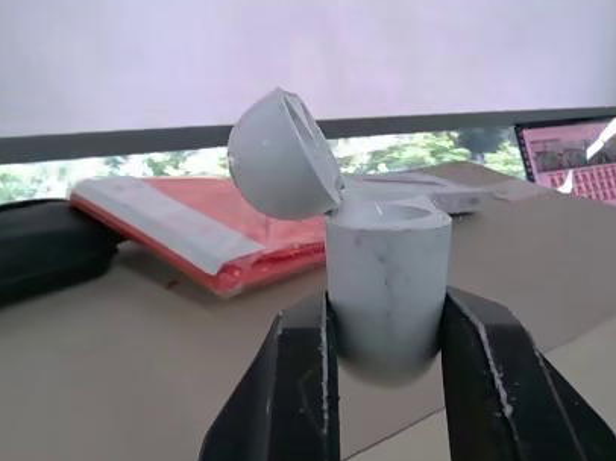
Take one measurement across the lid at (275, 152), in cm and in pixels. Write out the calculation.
Real span ~ 2.0 cm
Opposite edges: (250, 108), (312, 216)
Span in pixels = sqrt((312 - 250)**2 + (216 - 108)**2) = 125 px
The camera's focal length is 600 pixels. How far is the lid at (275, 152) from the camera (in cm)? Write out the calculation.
Depth = focal length * real span / span in pixels = 600 * 2.0 / 125 = 9.6 cm
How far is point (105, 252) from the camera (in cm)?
43.5
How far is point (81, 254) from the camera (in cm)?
40.8
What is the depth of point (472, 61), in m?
0.933
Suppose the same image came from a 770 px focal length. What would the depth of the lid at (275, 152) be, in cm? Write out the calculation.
Depth = focal length * real span / span in pixels = 770 * 2.0 / 125 = 12.3 cm
